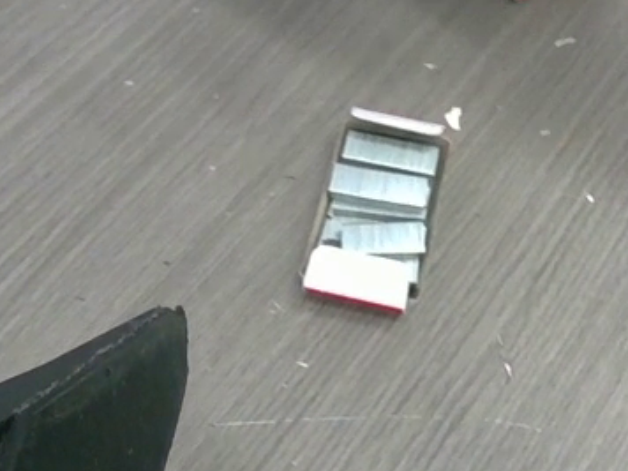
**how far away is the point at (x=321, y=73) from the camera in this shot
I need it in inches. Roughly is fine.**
12 inches

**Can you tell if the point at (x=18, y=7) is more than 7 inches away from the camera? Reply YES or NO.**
YES

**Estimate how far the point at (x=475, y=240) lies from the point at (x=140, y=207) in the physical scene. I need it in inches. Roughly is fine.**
5 inches

